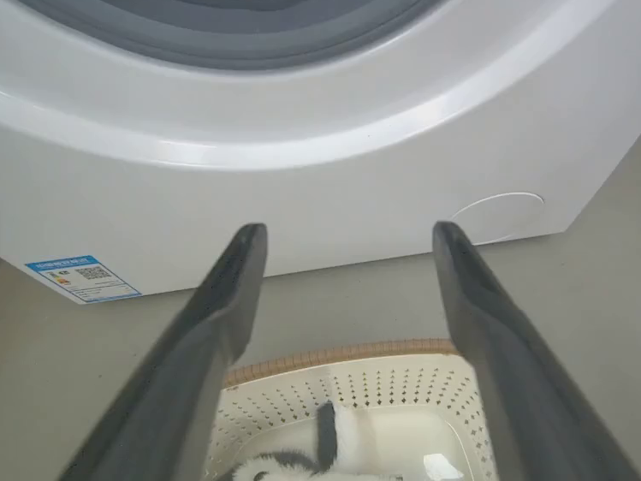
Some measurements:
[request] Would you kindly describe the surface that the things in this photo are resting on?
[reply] They are resting on a plain, greyish floor.
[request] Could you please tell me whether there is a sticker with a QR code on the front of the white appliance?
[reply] Yes, there is.
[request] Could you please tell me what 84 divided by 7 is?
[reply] It is 12.
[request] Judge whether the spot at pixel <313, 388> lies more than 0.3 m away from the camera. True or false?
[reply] True
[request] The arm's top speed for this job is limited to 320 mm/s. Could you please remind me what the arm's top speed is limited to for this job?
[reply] 320 mm/s
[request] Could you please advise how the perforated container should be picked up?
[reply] Grip it firmly by its rim and keep it level so the contents stay inside.
